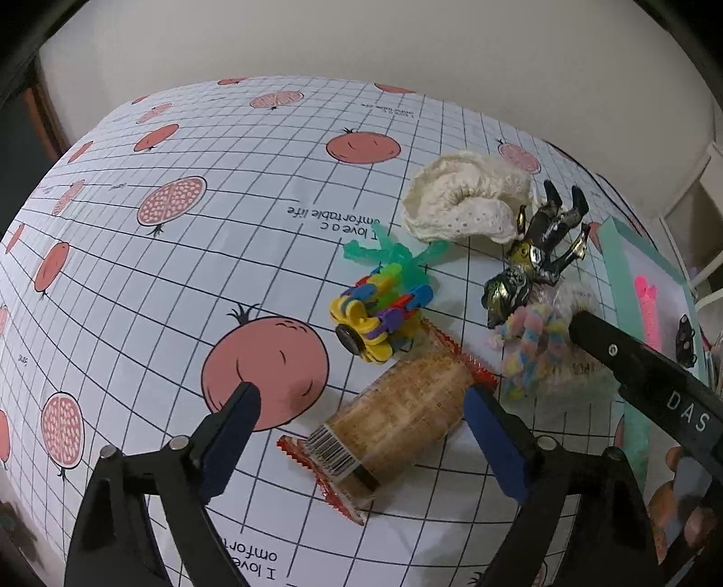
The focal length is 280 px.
* **range to the spot at [332, 207]:** 19.3cm
* **the spot at [341, 206] observed depth:** 19.4cm
* **range to the spot at [347, 172]:** 21.3cm
* **nearest to cam (the spot at [495, 196]|the spot at [479, 246]):** the spot at [495, 196]
* **the spot at [439, 222] range from camera:** 14.9cm
* **the spot at [565, 399] camera depth:** 14.5cm
* **est. distance the spot at [479, 246] to the spot at [495, 196]:** 4.1cm
